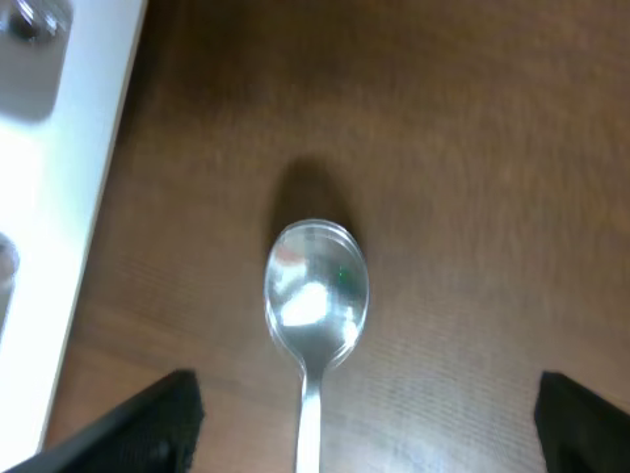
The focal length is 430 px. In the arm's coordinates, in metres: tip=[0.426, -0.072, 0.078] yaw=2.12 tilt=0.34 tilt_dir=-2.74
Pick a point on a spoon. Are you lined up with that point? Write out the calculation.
Spoon: pixel (316, 270)
Spot straight below the gripper: (354, 304)
Error right in the image: about -0.014 m
Error up in the image: about 0.015 m
Image right, in the arm's axes = (cos(yaw), sin(yaw)) = (cos(2.12), sin(2.12)) = (-0.522, 0.853)
Image up, in the arm's axes = (-sin(yaw), cos(yaw)) = (-0.853, -0.522)
Move = error right * image right + error up * image up = -0.014 * (-0.522, 0.853) + 0.015 * (-0.853, -0.522) = (-0.005, -0.020) m
Goal = tip + move = (0.426, -0.072) + (-0.005, -0.020) = (0.421, -0.092) m
Length of the move = sqrt((-0.005)^2 + (-0.020)^2) = 0.021 m
Lined up (within 0.02 m)? 0.021 >= 0.02, so no
